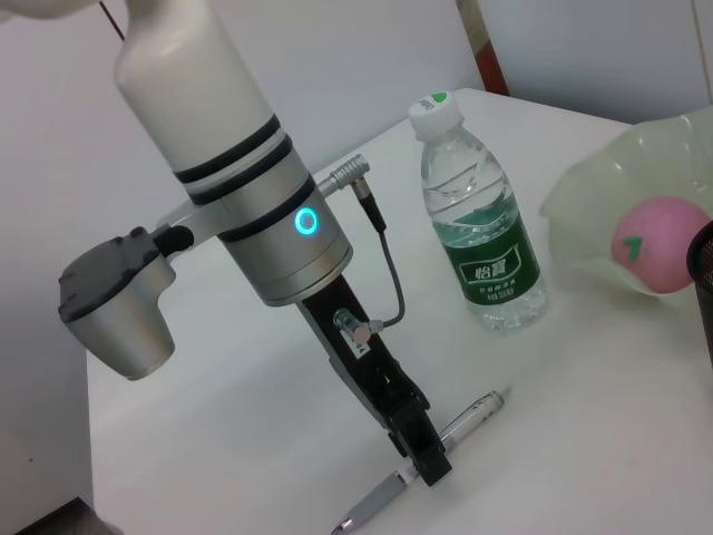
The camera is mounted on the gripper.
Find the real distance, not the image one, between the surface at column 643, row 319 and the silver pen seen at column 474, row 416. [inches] 5.3in
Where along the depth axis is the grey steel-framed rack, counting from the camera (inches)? I can't see the grey steel-framed rack here.
